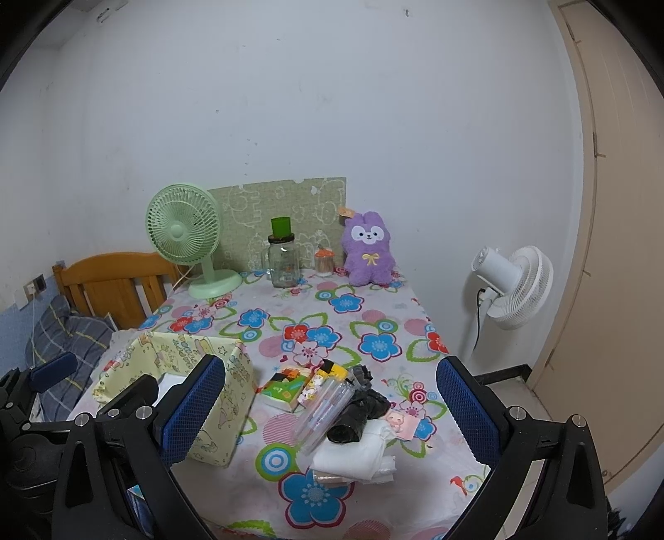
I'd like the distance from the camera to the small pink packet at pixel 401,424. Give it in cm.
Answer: 29.1 centimeters
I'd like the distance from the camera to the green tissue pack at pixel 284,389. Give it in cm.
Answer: 34.0 centimeters
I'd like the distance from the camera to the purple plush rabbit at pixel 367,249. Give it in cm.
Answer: 67.5 centimeters
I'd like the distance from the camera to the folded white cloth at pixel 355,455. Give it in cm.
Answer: 22.8 centimeters
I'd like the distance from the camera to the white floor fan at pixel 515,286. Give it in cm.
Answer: 63.3 centimeters
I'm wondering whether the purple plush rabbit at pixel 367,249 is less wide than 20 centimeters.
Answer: Yes
